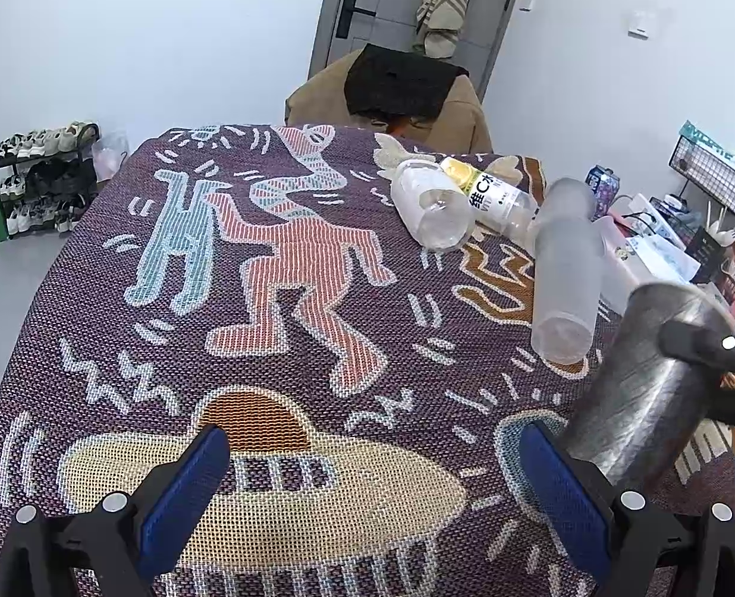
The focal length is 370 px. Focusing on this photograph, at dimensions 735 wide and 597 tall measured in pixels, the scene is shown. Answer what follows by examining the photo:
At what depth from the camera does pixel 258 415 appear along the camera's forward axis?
0.652ft

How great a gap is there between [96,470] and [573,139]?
1529 mm

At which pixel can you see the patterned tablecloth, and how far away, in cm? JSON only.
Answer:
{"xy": [313, 311], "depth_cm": 27.3}

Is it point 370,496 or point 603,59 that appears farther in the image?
point 603,59

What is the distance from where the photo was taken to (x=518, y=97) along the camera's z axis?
1.404 m

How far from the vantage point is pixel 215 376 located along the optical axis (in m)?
0.214

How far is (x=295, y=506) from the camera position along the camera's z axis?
164mm

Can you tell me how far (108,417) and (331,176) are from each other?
0.387 m

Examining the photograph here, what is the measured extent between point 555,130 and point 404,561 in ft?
5.039

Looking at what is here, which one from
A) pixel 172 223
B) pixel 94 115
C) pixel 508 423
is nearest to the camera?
pixel 508 423

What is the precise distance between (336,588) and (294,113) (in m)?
1.098

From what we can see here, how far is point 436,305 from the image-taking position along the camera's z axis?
1.017 feet

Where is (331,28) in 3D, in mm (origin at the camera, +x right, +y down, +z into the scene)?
(-163, -1209, 1299)

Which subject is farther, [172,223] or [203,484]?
[172,223]

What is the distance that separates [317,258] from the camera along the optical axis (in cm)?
32.3

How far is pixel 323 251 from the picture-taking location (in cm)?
33.2

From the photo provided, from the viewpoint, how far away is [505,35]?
1.407 m

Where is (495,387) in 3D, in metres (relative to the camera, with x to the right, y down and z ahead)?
(0.094, 0.065, 0.252)
